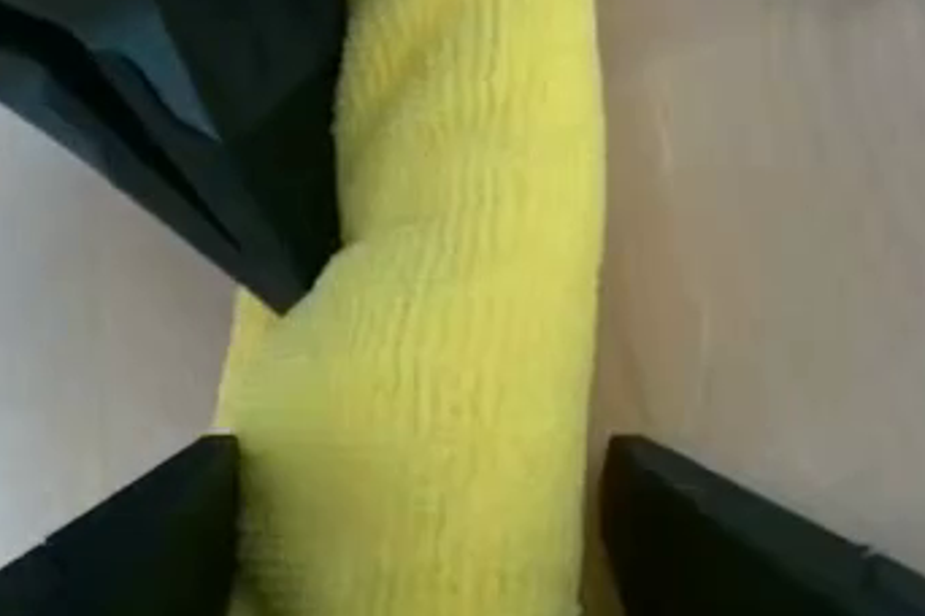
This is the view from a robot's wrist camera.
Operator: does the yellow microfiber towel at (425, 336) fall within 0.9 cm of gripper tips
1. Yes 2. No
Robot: 2
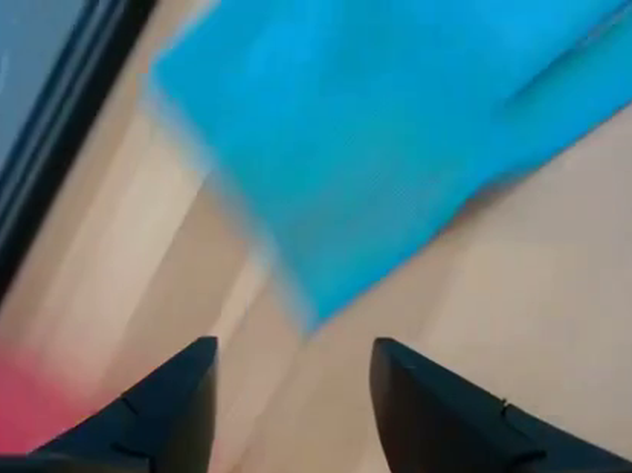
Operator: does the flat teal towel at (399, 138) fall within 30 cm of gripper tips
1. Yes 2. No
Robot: 1
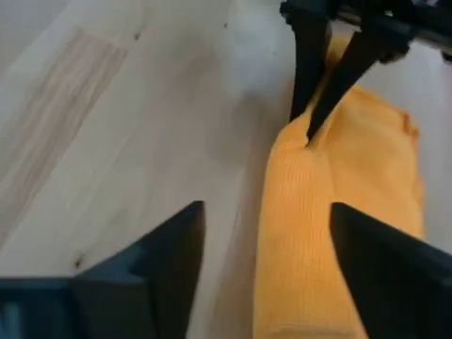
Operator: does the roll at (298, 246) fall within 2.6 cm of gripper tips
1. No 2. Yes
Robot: 1
